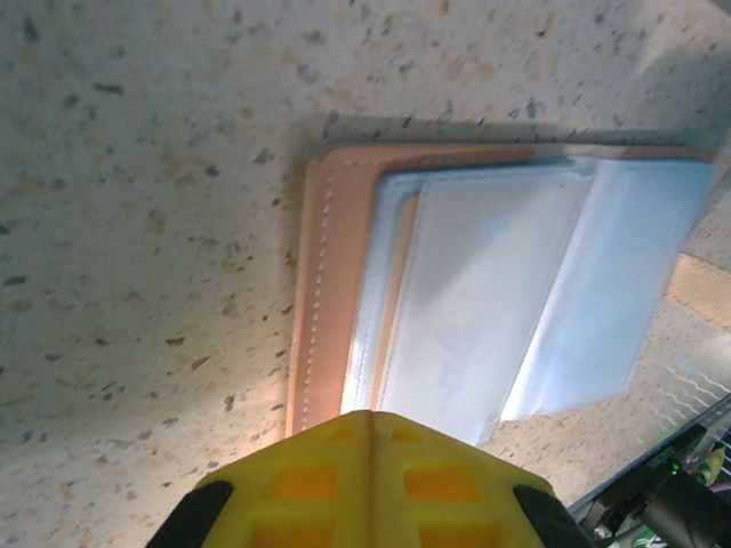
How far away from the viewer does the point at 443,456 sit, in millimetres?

71 millimetres

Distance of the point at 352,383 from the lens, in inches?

4.3 inches

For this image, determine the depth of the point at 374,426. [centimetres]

8.1 centimetres

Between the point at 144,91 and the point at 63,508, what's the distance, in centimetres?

8.0 centimetres

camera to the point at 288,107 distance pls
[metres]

0.074 metres

